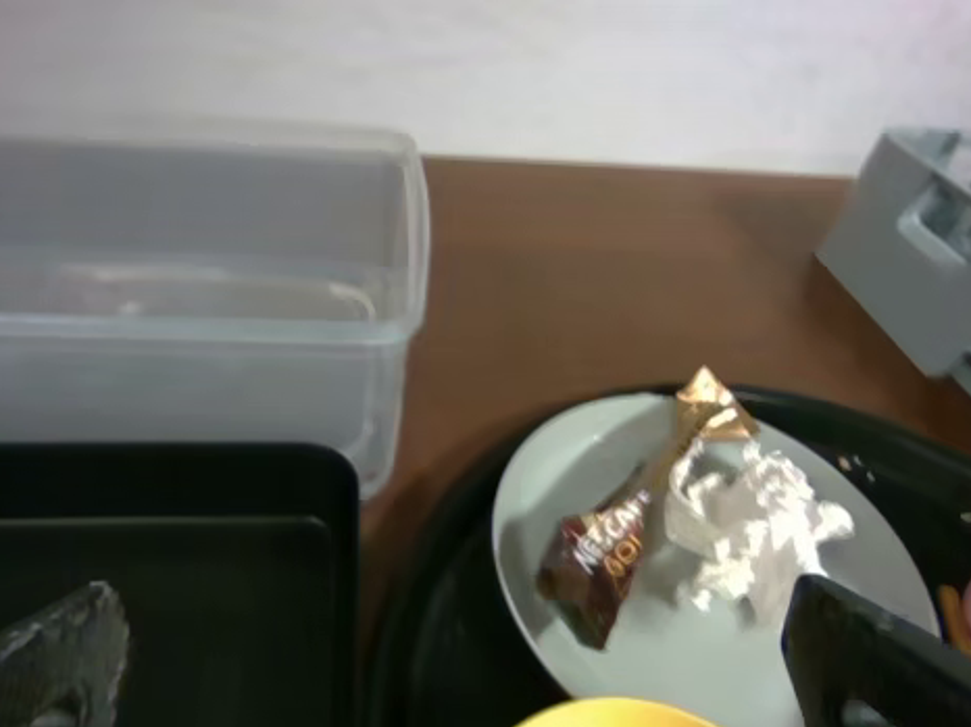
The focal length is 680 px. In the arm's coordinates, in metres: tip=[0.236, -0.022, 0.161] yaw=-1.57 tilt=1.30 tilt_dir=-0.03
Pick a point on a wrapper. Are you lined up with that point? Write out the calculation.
Wrapper: pixel (592, 555)
Going straight down, the gripper lands: below the picture
Offset right in the picture ≈ 0.067 m
Offset up in the picture ≈ 0.105 m
Picture right, in the arm's axes = (cos(yaw), sin(yaw)) = (cos(-1.57), sin(-1.57)) = (0.001, -1.000)
Picture up, in the arm's axes = (-sin(yaw), cos(yaw)) = (1.000, 0.001)
Move = offset right * picture right + offset up * picture up = 0.067 * (0.001, -1.000) + 0.105 * (1.000, 0.001) = (0.105, -0.067) m
Target = tip + move = (0.236, -0.022) + (0.105, -0.067) = (0.341, -0.089) m
Distance to move = sqrt(0.105^2 + (-0.067)^2) = 0.125 m
Lined up (within 0.02 m)? 0.125 >= 0.02, so no
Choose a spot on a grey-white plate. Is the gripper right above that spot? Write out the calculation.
Grey-white plate: pixel (694, 659)
Going straight down, the gripper lands: below the picture
Offset right in the picture ≈ 0.113 m
Offset up in the picture ≈ 0.079 m
Picture right, in the arm's axes = (cos(yaw), sin(yaw)) = (cos(-1.57), sin(-1.57)) = (0.001, -1.000)
Picture up, in the arm's axes = (-sin(yaw), cos(yaw)) = (1.000, 0.001)
Move = offset right * picture right + offset up * picture up = 0.113 * (0.001, -1.000) + 0.079 * (1.000, 0.001) = (0.079, -0.113) m
Target = tip + move = (0.236, -0.022) + (0.079, -0.113) = (0.315, -0.135) m
Distance to move = sqrt(0.079^2 + (-0.113)^2) = 0.138 m
Lined up (within 0.02 m)? 0.138 >= 0.02, so no
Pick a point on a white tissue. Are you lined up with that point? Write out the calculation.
White tissue: pixel (755, 521)
Going straight down, the gripper lands: below the picture
Offset right in the picture ≈ 0.135 m
Offset up in the picture ≈ 0.119 m
Picture right, in the arm's axes = (cos(yaw), sin(yaw)) = (cos(-1.57), sin(-1.57)) = (0.001, -1.000)
Picture up, in the arm's axes = (-sin(yaw), cos(yaw)) = (1.000, 0.001)
Move = offset right * picture right + offset up * picture up = 0.135 * (0.001, -1.000) + 0.119 * (1.000, 0.001) = (0.119, -0.135) m
Target = tip + move = (0.236, -0.022) + (0.119, -0.135) = (0.355, -0.157) m
Distance to move = sqrt(0.119^2 + (-0.135)^2) = 0.180 m
Lined up (within 0.02 m)? 0.180 >= 0.02, so no
